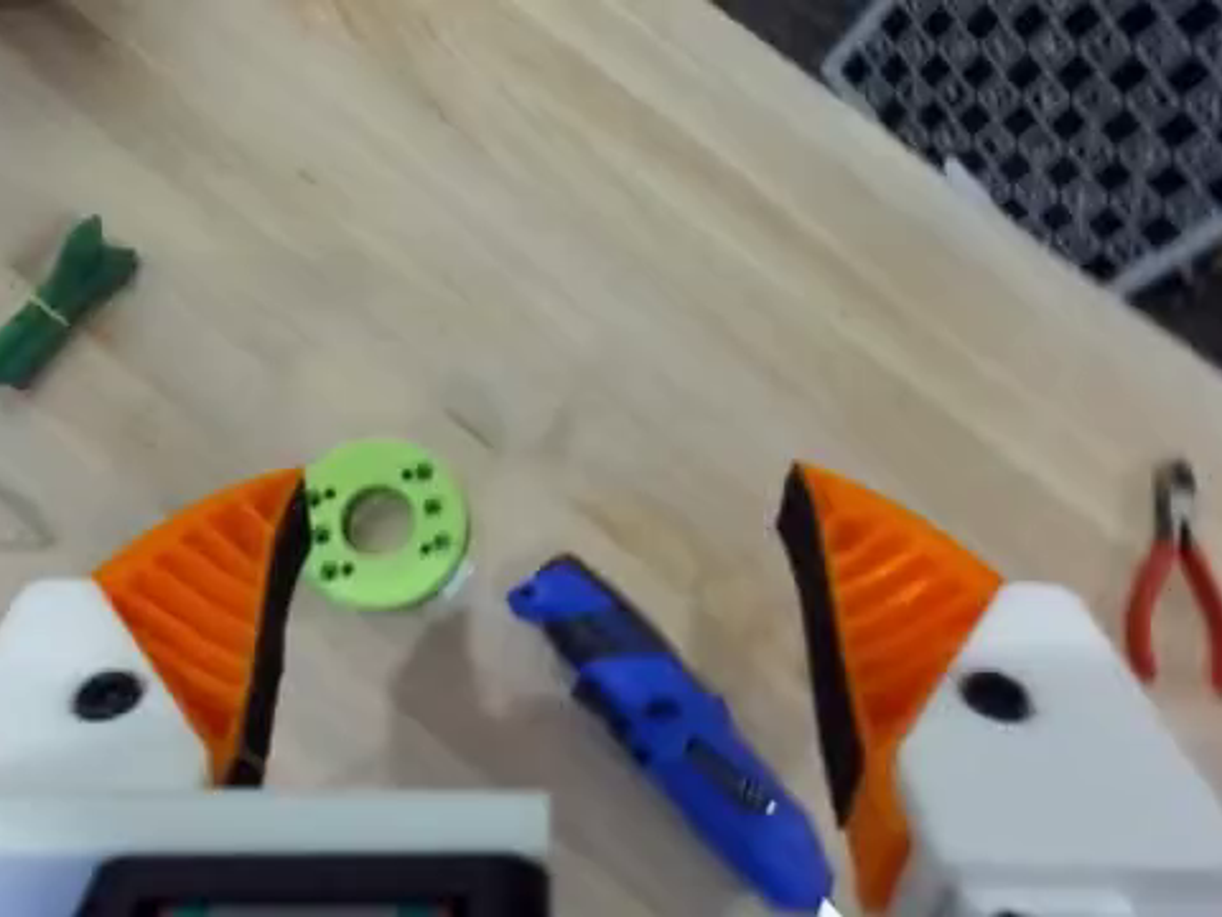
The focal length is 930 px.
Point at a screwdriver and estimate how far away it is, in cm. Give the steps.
Pixel: (668, 727)
Edge pixels: (641, 769), (721, 697)
Size in the image = sqrt((721 - 641)**2 + (769 - 697)**2) = 108 px
Physical size ~ 5.2 cm
Distance = focal length * physical size / size in the image = 930 * 5.2 / 108 = 44.8 cm
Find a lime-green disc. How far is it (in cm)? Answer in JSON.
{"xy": [383, 520], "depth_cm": 48.6}
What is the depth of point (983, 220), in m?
0.571
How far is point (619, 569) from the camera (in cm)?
49.5
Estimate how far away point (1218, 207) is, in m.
1.031
